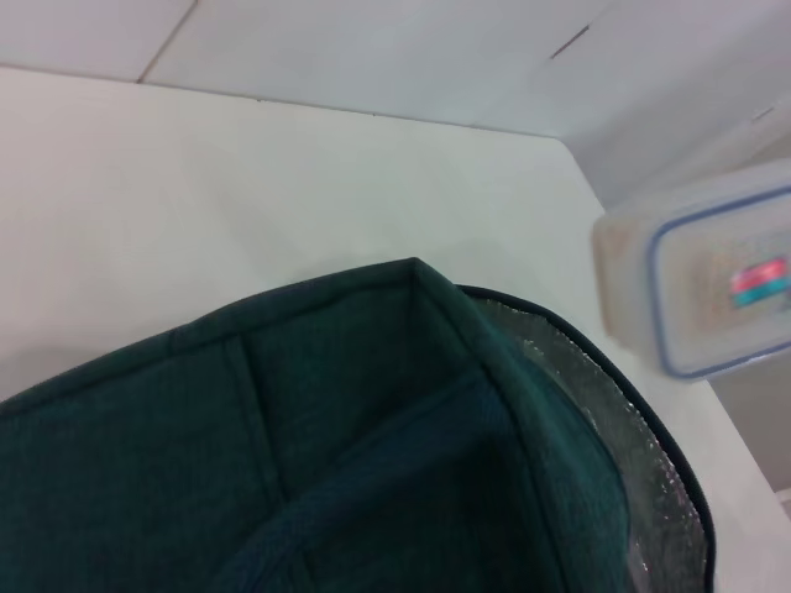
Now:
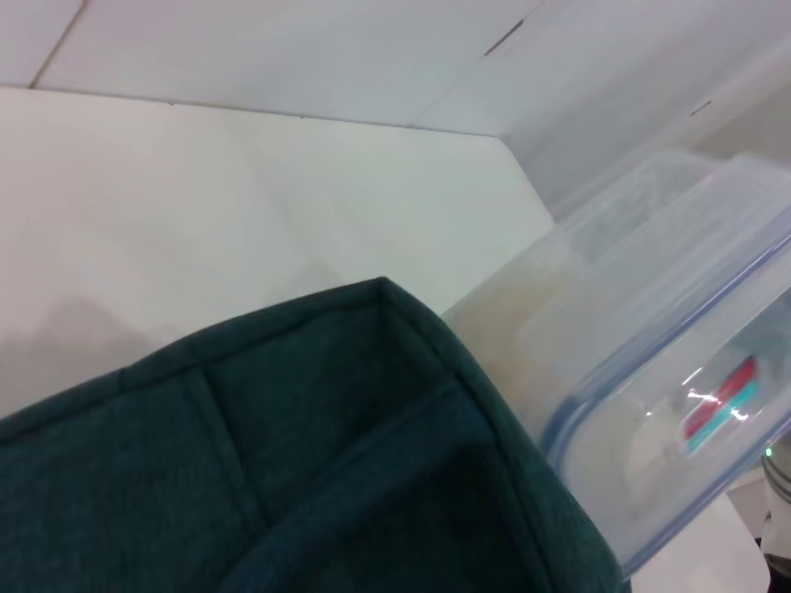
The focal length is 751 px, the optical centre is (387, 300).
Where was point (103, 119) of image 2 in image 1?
[200, 112]
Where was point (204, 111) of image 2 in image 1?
[287, 107]
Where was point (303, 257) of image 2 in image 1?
[374, 245]
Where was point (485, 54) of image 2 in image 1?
[551, 57]
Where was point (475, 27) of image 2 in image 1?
[543, 30]
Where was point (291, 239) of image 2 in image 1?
[363, 228]
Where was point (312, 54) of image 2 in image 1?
[388, 55]
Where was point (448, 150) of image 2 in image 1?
[510, 149]
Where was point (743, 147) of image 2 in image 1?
out of view
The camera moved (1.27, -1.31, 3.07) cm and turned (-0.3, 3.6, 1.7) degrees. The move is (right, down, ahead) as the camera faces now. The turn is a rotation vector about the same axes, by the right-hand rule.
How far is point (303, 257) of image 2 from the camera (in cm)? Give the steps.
Match in image 1: (374, 245)
Lens distortion: small
With the camera's turn undone = (374, 245) rotated by (0.3, -3.6, -1.7) degrees = (325, 242)
Shift in x = 325 - 303 = 22 px
Pixels from centre = 325 - 387 = -62 px
Depth = (focal length * move right - pixels from centre * move ahead) / shift = (751 * 1.27 - (-62) * 3.07) / 22 = (953.77 - (-190.34)) / 22 = 1144.11 / 22 = 52.0 cm
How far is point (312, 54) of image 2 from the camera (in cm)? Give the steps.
Match in image 1: (388, 55)
Lens distortion: small
With the camera's turn undone = (388, 55) rotated by (0.3, -3.6, -1.7) degrees = (333, 51)
Shift in x = 333 - 312 = 21 px
Pixels from centre = 333 - 387 = -54 px
Depth = (focal length * move right - pixels from centre * move ahead) / shift = (751 * 1.27 - (-54) * 3.07) / 21 = (953.77 - (-165.78)) / 21 = 1119.55 / 21 = 53.3 cm
